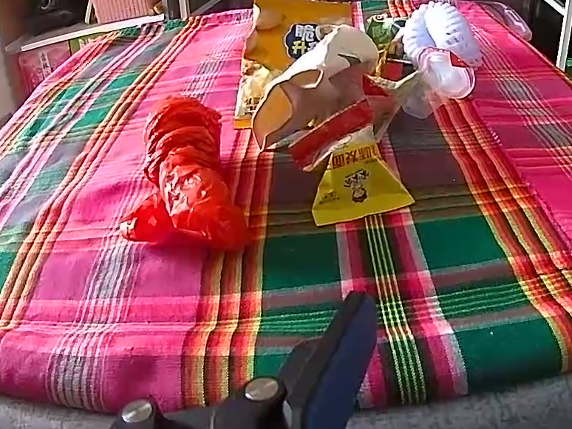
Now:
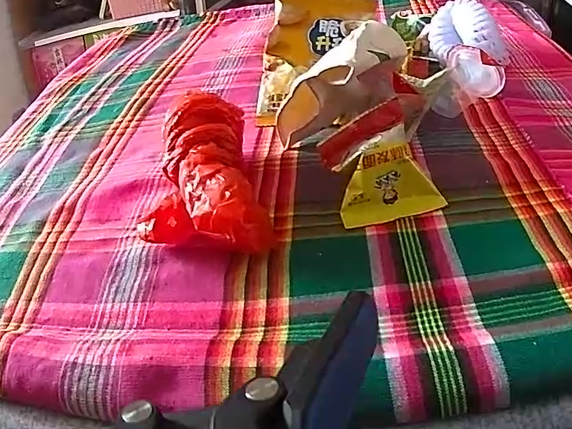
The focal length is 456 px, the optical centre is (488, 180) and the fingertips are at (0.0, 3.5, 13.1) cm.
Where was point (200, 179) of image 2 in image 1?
[178, 179]
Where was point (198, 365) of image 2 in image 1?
[175, 355]
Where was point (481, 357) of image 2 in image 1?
[440, 346]
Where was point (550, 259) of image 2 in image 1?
[512, 253]
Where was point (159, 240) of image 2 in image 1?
[141, 238]
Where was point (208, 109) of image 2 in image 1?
[186, 113]
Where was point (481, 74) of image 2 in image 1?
[452, 76]
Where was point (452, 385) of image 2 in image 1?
[412, 373]
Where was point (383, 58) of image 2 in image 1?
[354, 62]
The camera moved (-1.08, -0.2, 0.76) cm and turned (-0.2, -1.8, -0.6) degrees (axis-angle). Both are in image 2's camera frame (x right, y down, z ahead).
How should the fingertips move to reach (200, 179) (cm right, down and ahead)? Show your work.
In image 1: (178, 179)
Lens distortion: too large to triangulate
Depth by eye ≈ 17.4 cm
Right of the camera ≈ -12.9 cm
Down from the camera ≈ -0.1 cm
Offset = (right, down, depth) − fingertips = (-12.9, -0.1, 17.4) − (0.0, 3.5, 13.1) = (-12.9, -3.6, 4.3) cm
Between the fingers? no
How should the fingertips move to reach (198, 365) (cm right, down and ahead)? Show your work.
In image 1: (175, 355)
Lens distortion: too large to triangulate
Depth by eye ≈ 12.9 cm
Right of the camera ≈ -10.4 cm
Down from the camera ≈ 6.6 cm
Offset = (right, down, depth) − fingertips = (-10.4, 6.6, 12.9) − (0.0, 3.5, 13.1) = (-10.4, 3.1, -0.2) cm
Between the fingers? no
